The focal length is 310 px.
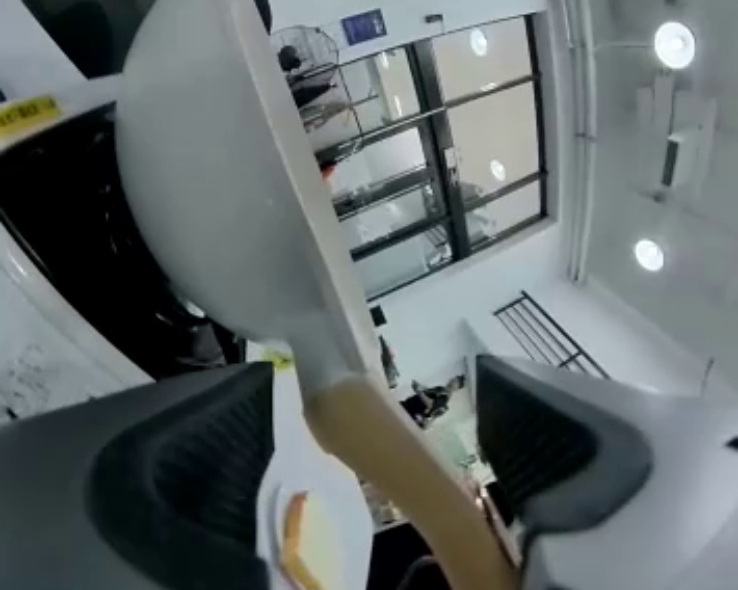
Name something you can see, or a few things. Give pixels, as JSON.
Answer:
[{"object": "handle", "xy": [414, 493]}]

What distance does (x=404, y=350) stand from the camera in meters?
5.733

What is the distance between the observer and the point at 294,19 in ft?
7.193

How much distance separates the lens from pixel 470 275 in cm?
508.1

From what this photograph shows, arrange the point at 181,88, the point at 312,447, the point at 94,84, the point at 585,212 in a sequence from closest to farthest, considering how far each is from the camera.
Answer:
the point at 181,88
the point at 94,84
the point at 312,447
the point at 585,212

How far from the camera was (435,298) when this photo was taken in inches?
203.05

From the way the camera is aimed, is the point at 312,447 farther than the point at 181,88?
Yes

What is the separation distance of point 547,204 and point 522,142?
4.500ft

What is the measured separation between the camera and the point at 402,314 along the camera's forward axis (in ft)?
16.951

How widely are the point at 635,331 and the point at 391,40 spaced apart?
5.902 m

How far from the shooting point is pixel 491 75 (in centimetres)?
337.8

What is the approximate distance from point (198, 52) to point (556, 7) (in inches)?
200.39

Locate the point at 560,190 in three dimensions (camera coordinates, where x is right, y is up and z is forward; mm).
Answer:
(3199, 1601, 4512)

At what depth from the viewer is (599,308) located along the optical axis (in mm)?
5116

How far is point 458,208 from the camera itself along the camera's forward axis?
4.533m

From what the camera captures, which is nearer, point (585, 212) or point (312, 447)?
point (312, 447)

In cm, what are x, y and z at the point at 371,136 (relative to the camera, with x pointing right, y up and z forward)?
(2.1, 192.1, 347.5)

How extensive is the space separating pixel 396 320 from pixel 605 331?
11.958 feet
